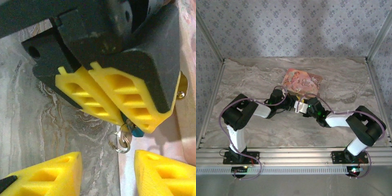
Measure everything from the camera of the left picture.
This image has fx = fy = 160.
At what distance from the camera does the padlock at (137, 132) appear? Tell me briefly.
About 10.2 cm.

Give the vertical distance between the gripper's pointing direction and the padlock at (137, 132) in the hand-mounted camera view. Tell me briefly.
Around 0.9 cm up, I think.

Determine the left-right offset of the padlock at (137, 132) from the fingertips. Answer in a sentence.
That's 1.9 cm to the right.

